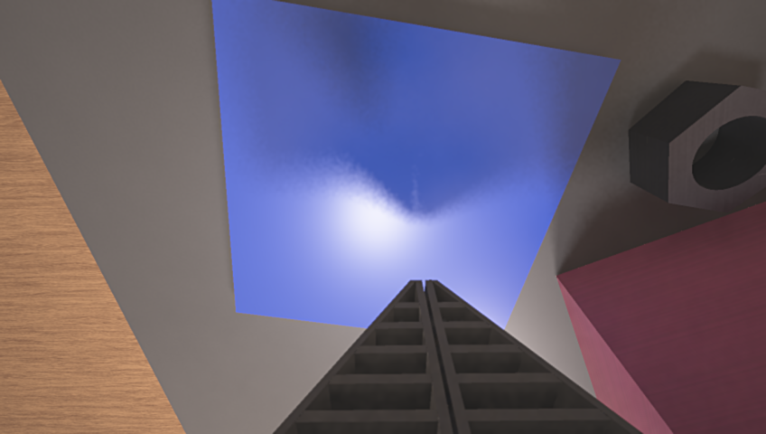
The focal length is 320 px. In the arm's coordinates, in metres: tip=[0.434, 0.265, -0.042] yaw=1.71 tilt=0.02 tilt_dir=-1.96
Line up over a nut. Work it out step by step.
Nut: at (683, 132)
Spot straight below the gripper: (414, 240)
Error right in the image ≈ 0.068 m
Error up in the image ≈ 0.040 m
Image right, in the arm's axes = (cos(yaw), sin(yaw)) = (cos(1.71), sin(1.71)) = (-0.139, 0.990)
Image up, in the arm's axes = (-sin(yaw), cos(yaw)) = (-0.990, -0.139)
Move = error right × image right + error up × image up = 0.068 × (-0.139, 0.990) + 0.040 × (-0.990, -0.139) = (-0.049, 0.062) m
New position = tip + move = (0.434, 0.265) + (-0.049, 0.062) = (0.385, 0.327) m
Distance to move = √((-0.049)² + 0.062²) = 0.079 m
Lined up already (within 0.02 m)? 0.079 ≥ 0.02, so no
